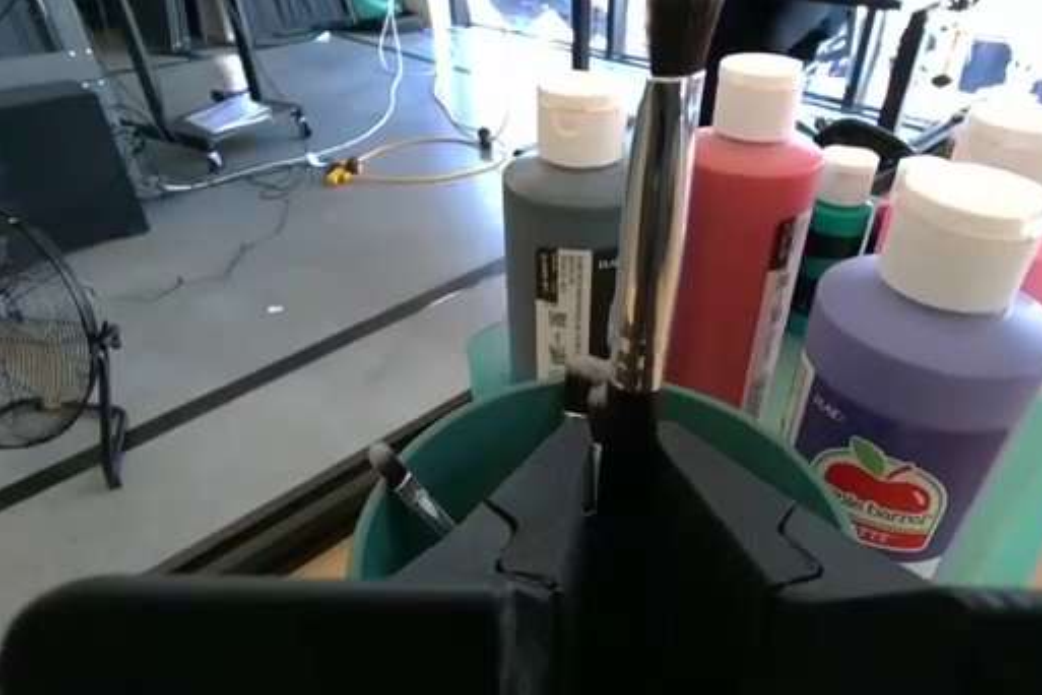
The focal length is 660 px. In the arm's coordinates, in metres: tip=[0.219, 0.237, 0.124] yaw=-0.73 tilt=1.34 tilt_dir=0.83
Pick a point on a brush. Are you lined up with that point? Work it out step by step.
Brush: pixel (655, 190)
Spot straight below the gripper: (615, 450)
Gap right in the image ≈ 0.001 m
Gap up in the image ≈ -0.006 m, after correcting for the viewing angle (in raw pixels, the point is above the landing spot)
Image right, in the arm's axes = (cos(yaw), sin(yaw)) = (cos(-0.73), sin(-0.73)) = (0.745, -0.667)
Image up, in the arm's axes = (-sin(yaw), cos(yaw)) = (0.667, 0.745)
Move = gap right × image right + gap up × image up = 0.001 × (0.745, -0.667) + (-0.006) × (0.667, 0.745) = (-0.003, -0.005) m
Target = tip + move = (0.219, 0.237) + (-0.003, -0.005) = (0.216, 0.232) m
Length of the move = √((-0.003)² + (-0.005)²) = 0.006 m
Lined up (within 0.02 m)? 0.006 < 0.02, so yes
